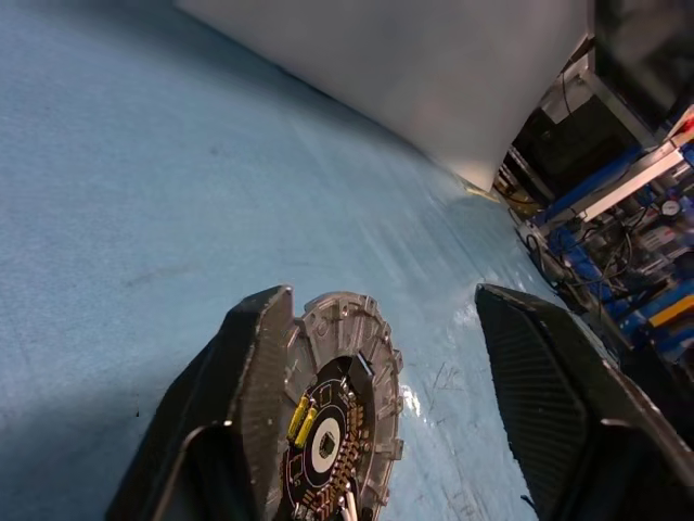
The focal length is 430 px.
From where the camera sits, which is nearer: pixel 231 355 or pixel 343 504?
pixel 231 355

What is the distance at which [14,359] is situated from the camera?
13.5 centimetres

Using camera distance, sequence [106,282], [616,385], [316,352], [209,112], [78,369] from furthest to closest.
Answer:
[209,112] → [106,282] → [78,369] → [316,352] → [616,385]

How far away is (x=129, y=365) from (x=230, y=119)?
9.52 inches

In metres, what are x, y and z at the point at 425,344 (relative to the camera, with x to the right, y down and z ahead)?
(0.068, 0.069, 0.357)

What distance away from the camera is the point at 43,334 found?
14.6cm

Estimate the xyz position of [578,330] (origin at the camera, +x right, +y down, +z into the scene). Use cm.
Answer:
(4.3, 1.2, 7.6)

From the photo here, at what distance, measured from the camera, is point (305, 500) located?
120mm

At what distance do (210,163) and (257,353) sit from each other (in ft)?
0.793

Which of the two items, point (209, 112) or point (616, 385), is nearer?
point (616, 385)

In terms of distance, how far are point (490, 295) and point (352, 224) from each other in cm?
30.2

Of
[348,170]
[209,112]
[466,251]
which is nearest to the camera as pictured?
[209,112]

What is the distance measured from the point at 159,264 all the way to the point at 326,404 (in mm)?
118

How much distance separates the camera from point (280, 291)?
0.098 meters

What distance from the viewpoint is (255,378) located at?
0.071m

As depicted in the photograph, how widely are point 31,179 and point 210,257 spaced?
0.087m

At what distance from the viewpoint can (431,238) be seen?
54.1 cm

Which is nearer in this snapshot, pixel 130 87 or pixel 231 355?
pixel 231 355

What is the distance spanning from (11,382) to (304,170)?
0.296 metres

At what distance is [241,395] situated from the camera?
0.213 ft

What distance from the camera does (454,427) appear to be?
1.018 ft

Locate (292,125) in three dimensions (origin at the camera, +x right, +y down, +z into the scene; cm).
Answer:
(-5.4, -14.3, 44.0)

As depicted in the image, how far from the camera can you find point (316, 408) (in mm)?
126
